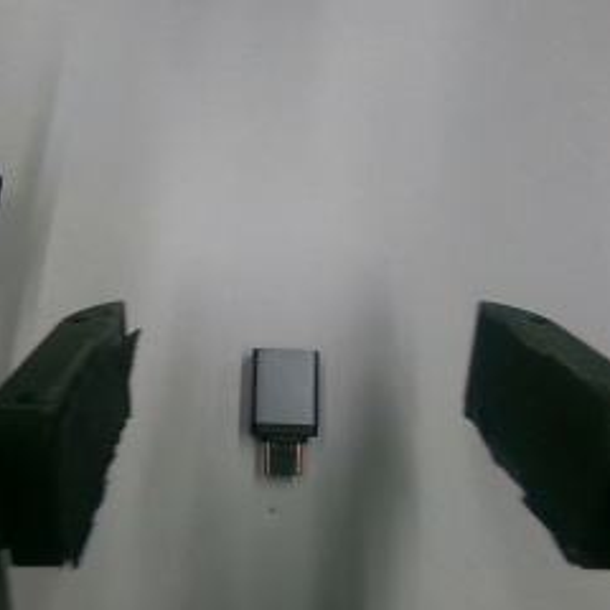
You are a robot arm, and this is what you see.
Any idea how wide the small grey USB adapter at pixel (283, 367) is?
About 14 millimetres.

